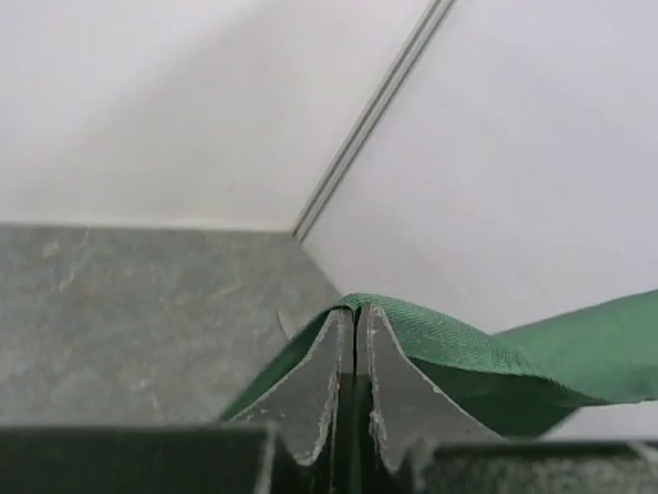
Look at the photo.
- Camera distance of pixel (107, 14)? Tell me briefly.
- Depth: 733 mm.
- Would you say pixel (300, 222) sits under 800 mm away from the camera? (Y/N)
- N.
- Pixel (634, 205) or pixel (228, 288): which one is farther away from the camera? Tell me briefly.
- It would be pixel (228, 288).
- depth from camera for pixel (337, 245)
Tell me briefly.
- Approximately 1194 mm.
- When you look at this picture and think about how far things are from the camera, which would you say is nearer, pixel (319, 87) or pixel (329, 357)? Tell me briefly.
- Pixel (329, 357) is closer to the camera.
